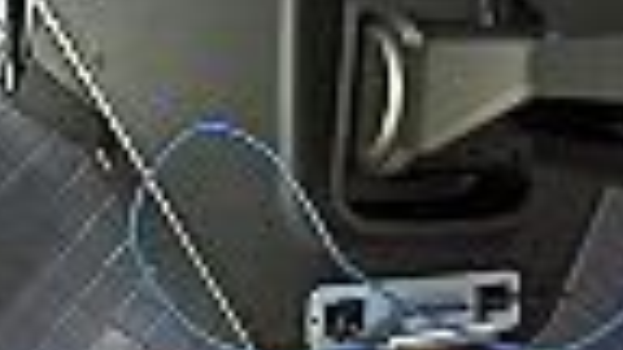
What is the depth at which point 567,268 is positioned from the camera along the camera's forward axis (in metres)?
0.587

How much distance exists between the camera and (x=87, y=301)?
2.368 feet

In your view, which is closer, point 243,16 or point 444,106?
point 444,106

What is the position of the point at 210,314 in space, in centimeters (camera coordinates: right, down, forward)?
(-12.4, 17.0, 71.4)

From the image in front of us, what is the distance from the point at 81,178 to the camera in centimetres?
69.4

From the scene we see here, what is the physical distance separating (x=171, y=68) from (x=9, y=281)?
0.422 metres

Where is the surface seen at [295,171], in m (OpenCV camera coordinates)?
(-0.013, -0.003, 0.459)

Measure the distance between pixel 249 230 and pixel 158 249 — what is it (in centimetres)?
30.3

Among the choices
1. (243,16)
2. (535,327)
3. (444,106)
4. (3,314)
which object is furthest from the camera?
(3,314)

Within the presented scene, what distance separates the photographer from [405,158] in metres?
0.417

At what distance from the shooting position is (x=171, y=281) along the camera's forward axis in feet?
2.317

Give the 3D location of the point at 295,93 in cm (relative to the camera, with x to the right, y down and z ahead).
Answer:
(-1.3, -6.4, 45.3)

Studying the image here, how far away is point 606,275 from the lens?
1140 mm

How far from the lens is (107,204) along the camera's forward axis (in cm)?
71.3

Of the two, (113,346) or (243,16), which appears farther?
(113,346)

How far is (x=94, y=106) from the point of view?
0.433m

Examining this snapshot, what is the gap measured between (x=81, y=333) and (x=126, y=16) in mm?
477

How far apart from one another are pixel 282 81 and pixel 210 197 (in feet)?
0.348

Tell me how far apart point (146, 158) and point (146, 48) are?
79 millimetres

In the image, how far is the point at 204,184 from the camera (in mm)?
429

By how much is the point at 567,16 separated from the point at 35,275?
663 millimetres

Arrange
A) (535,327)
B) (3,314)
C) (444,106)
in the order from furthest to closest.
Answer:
(3,314)
(535,327)
(444,106)

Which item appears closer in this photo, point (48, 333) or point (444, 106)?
point (444, 106)
